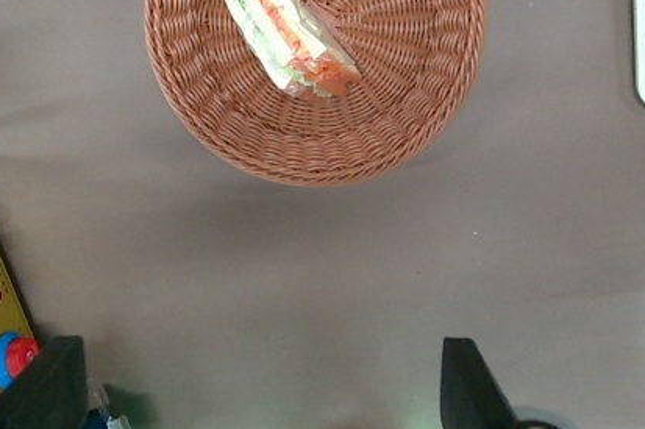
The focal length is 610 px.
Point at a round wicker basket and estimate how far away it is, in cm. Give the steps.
Position in the image: (402, 100)
Edge pixels: (144, 12), (486, 12)
Apparent size = 486 - 144 = 342 px
True size ≈ 29.2 cm
Depth = focal length × true size / apparent size = 610 × 29.2 / 342 = 52.1 cm
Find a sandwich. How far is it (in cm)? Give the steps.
Position in the image: (286, 33)
Edge pixels: (255, 55), (306, 11)
Apparent size = √((306 - 255)² + (55 - 11)²) = 67 px
True size ≈ 5.6 cm
Depth = focal length × true size / apparent size = 610 × 5.6 / 67 = 51.0 cm
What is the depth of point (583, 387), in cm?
68.8
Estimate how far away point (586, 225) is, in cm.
63.1
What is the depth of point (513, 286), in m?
0.652
